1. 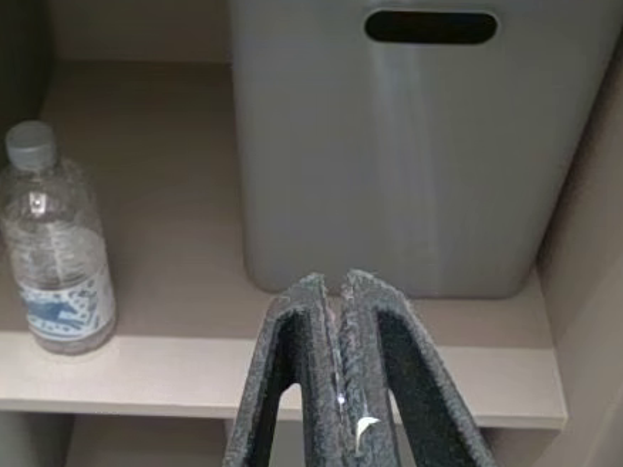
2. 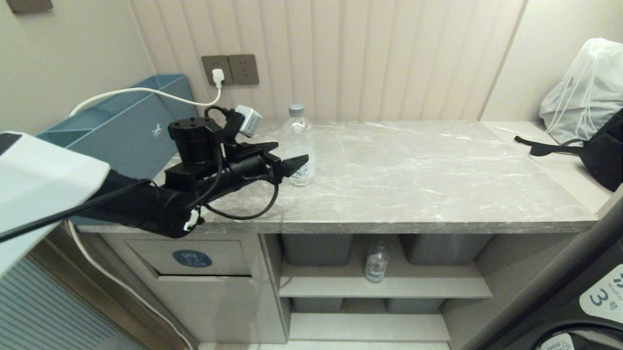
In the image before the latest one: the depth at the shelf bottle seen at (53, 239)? About 650 millimeters.
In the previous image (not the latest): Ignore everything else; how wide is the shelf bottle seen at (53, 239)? About 70 millimeters.
